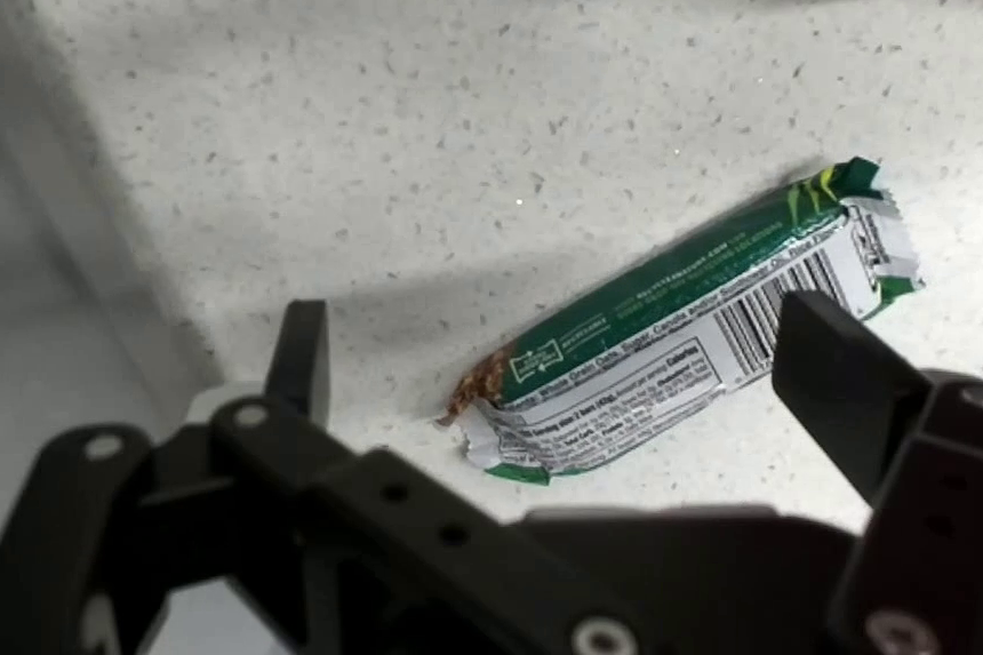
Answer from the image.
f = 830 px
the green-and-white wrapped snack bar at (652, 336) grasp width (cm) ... 4
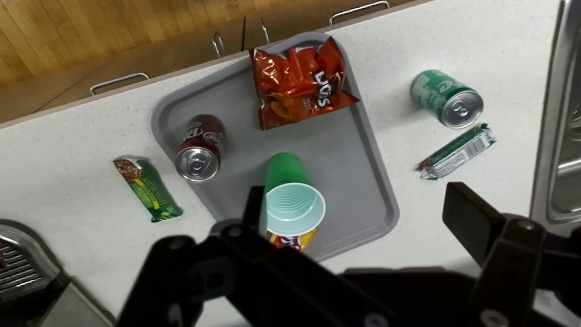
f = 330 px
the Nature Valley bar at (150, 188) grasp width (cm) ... 4
